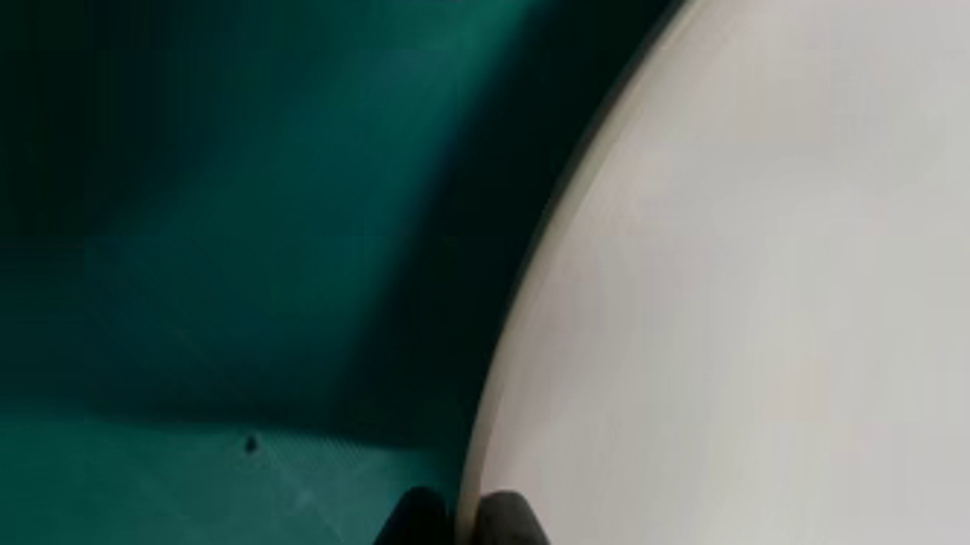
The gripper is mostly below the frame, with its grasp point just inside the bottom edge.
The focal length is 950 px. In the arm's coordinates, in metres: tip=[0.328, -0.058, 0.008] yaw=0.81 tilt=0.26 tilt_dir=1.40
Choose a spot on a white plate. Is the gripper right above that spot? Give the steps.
White plate: at (933, 421)
Going straight down, the gripper lands at: (426, 457)
Offset right in the picture ≈ 0.064 m
Offset up in the picture ≈ 0.000 m
Picture right, in the arm's axes = (cos(yaw), sin(yaw)) = (cos(0.81), sin(0.81)) = (0.689, 0.724)
Picture up, in the arm's axes = (-sin(yaw), cos(yaw)) = (-0.724, 0.689)
Move = offset right × picture right + offset up × picture up = 0.064 × (0.689, 0.724) + 0.000 × (-0.724, 0.689) = (0.044, 0.046) m
Target = tip + move = (0.328, -0.058) + (0.044, 0.046) = (0.372, -0.012) m
Length of the move = √(0.044² + 0.046²) = 0.064 m
Lined up (within 0.02 m)? 0.064 ≥ 0.02, so no
